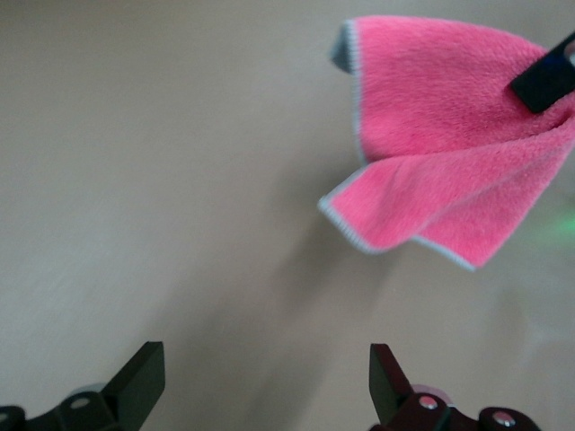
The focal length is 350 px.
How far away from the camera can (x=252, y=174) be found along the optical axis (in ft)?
1.368

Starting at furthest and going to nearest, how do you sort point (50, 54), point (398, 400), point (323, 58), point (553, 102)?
point (323, 58), point (50, 54), point (553, 102), point (398, 400)

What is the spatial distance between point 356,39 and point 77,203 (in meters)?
0.292

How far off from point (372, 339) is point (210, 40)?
1.400 feet

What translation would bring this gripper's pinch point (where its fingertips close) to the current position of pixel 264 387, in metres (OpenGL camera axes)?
(-0.016, -0.113, -0.196)

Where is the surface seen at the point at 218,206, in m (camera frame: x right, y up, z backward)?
(-0.080, 0.014, -0.389)

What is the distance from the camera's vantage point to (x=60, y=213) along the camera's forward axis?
32.4 cm

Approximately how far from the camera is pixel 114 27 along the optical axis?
1.283 feet

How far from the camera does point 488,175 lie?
17.9 cm

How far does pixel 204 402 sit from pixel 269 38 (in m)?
0.456

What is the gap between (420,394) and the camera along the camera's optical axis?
10.8 centimetres

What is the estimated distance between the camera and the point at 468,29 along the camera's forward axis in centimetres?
18.2

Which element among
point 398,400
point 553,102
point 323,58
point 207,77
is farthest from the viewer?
point 323,58

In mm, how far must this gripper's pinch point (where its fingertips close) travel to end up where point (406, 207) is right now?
109

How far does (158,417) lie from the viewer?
0.314 metres

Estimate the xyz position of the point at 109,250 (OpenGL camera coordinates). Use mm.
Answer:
(-174, -30, -333)

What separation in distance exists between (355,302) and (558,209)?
1.703 feet

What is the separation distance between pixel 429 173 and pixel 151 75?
340 millimetres

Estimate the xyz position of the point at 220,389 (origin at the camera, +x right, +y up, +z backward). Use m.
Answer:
(-0.069, -0.168, -0.342)

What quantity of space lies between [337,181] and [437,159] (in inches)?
10.61

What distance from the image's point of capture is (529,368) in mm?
529

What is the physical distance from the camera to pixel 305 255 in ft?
1.374

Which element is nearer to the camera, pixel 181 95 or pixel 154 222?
pixel 154 222

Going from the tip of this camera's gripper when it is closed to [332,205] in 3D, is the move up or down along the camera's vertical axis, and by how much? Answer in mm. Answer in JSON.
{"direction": "up", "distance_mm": 72}

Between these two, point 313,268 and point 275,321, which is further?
point 313,268

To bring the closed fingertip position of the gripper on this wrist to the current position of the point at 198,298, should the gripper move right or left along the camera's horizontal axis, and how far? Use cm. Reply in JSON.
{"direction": "left", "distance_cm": 8.4}

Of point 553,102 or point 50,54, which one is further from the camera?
point 50,54
